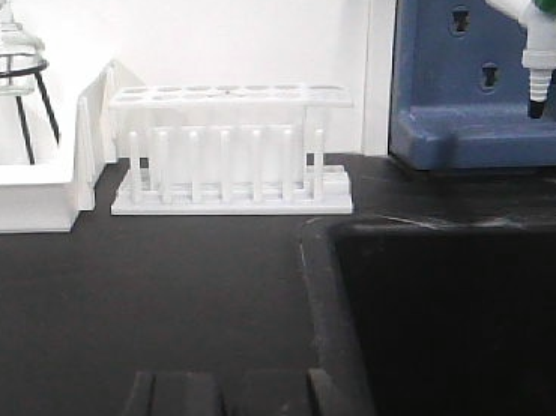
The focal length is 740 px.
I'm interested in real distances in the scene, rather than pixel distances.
**Question:** How far off is the spot at (504, 332) from the spot at (89, 95)? Reply in plain English.
**Answer:** Best guess: 16.8 inches.

**Question:** Report the depth value at the spot at (435, 81). Reply in plain English.
**Answer:** I'd say 31.0 inches.

**Question:** Depth estimate for the spot at (20, 93), please. Reply in plain English.
**Answer:** Depth: 26.2 inches.

**Question:** Work out how far the spot at (274, 242) is from the camera's viewpoint. Reply in plain English.
**Answer:** It's about 24.3 inches away.

